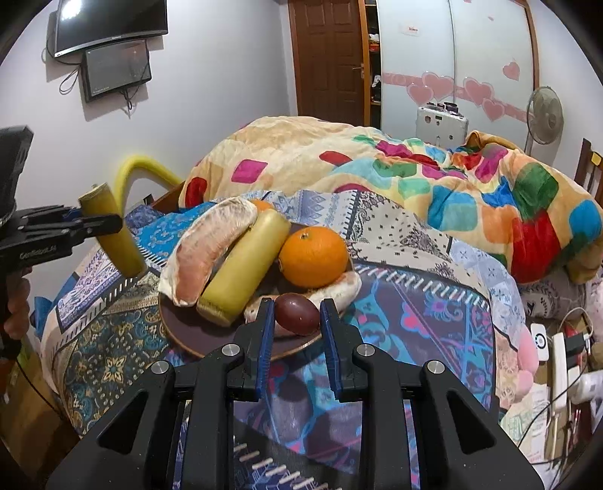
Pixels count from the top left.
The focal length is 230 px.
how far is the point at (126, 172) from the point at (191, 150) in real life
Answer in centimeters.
The distance is about 54.9 cm.
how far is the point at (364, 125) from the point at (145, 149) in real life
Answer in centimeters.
The distance is about 167.0 cm.
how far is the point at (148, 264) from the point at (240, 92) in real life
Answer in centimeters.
The distance is about 193.1 cm.
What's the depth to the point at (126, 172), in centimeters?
It's 94.8 cm away.
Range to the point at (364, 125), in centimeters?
About 172.2 cm.
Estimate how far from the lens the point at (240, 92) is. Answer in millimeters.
Around 1622 mm.
